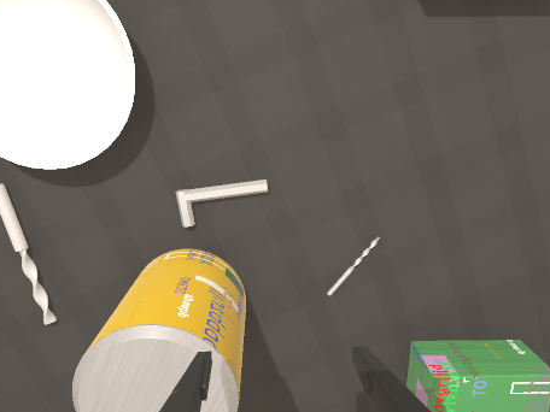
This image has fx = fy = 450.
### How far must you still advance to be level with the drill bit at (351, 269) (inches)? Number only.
4.9

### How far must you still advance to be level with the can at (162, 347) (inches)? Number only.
0.8

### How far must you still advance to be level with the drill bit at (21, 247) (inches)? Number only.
4.9

